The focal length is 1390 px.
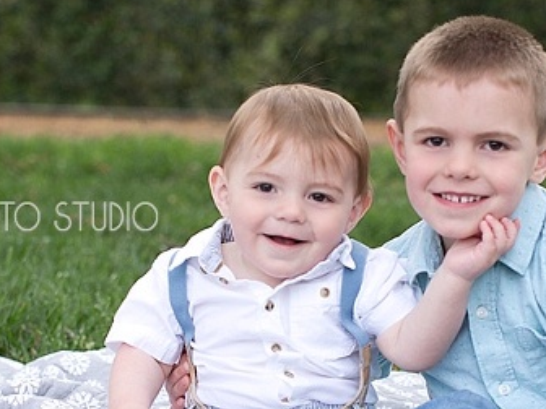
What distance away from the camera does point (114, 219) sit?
19.5ft

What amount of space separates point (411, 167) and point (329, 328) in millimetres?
358

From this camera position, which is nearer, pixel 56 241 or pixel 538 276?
pixel 538 276

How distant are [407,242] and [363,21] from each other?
448 inches

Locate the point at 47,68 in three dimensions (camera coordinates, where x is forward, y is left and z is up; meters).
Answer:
(13.54, 2.17, 1.31)

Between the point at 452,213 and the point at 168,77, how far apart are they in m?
11.0

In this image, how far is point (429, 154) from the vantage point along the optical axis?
97.6 inches

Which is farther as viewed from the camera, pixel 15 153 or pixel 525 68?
pixel 15 153

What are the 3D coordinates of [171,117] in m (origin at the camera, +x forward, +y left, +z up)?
(11.59, 0.84, 0.72)

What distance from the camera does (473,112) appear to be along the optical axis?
7.97 feet

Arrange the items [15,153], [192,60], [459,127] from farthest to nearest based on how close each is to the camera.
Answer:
[192,60]
[15,153]
[459,127]

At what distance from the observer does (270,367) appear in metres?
2.63

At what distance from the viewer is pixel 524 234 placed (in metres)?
2.55

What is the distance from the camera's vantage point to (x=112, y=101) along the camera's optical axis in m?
13.6

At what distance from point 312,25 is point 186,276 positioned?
445 inches

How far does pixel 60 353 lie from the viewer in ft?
11.2

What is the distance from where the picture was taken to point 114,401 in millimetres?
2633

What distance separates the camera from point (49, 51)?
13490 millimetres

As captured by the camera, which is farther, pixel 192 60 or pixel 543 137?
pixel 192 60

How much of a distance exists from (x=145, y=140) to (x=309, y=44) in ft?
20.4

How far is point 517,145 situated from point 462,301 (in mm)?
291

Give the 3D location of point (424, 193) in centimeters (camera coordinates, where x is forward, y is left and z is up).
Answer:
(249, -27, 2)

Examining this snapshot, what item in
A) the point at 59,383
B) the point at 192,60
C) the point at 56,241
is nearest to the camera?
the point at 59,383
